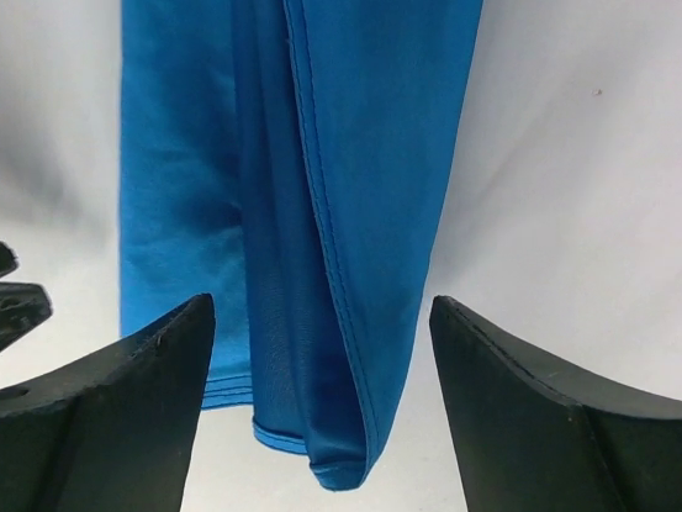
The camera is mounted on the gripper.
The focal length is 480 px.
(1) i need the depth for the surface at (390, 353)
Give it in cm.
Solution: 15.1 cm
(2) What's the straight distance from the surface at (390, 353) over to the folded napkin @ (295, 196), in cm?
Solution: 5.8 cm
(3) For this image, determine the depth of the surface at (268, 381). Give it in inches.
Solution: 6.4 in
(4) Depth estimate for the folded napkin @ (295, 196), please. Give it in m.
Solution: 0.129 m
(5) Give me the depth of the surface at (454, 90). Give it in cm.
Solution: 13.4 cm
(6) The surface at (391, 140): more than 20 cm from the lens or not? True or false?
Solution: false
